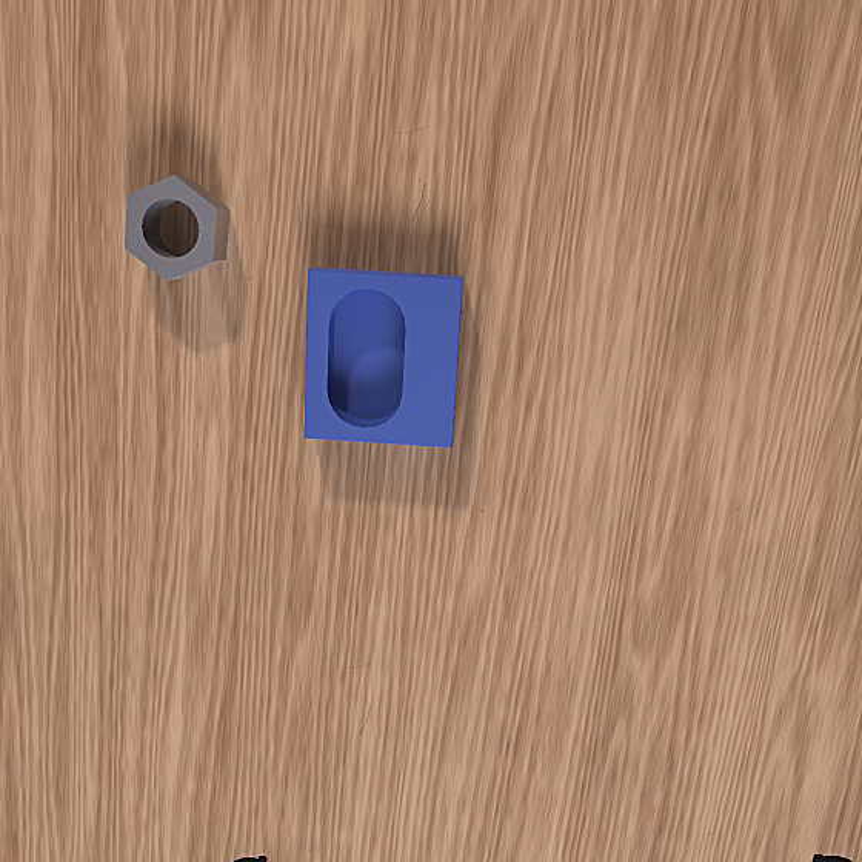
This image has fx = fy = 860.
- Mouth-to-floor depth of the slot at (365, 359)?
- 1.4 centimeters
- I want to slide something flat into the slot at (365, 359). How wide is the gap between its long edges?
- 2.8 centimeters
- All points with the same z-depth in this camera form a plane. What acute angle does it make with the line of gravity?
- 76 deg
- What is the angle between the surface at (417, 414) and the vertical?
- 90 deg
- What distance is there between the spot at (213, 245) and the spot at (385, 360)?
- 7.5 centimeters
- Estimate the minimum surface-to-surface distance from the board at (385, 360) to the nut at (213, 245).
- 3.4 centimeters
